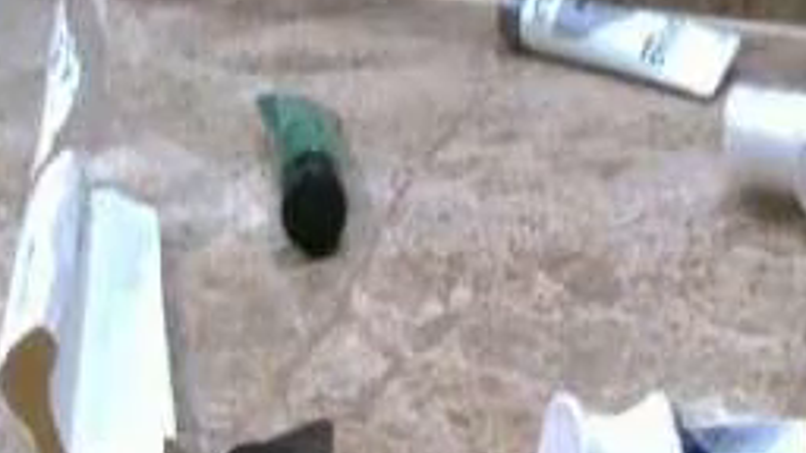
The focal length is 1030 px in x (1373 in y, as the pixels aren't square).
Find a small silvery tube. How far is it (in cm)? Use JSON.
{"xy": [684, 55], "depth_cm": 44.3}
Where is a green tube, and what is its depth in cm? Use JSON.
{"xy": [306, 133], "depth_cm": 38.7}
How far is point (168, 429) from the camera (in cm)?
27.9
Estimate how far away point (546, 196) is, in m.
0.381
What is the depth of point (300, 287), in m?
0.348
